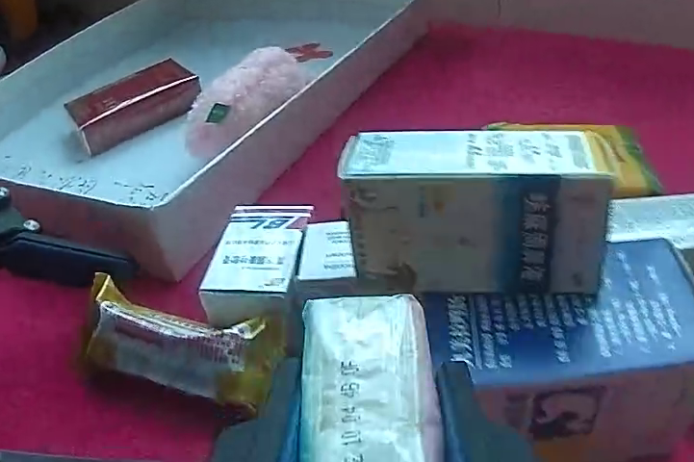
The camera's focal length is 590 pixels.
Of the pair the pink plush toy seen at (264, 76) and the red carton, the one farther out is the red carton.
The longest side of the pink plush toy seen at (264, 76) is approximately 7 cm.
The straight-line distance between the yellow packet seen at (221, 363) and the pink plush toy seen at (264, 76) is 15 cm.
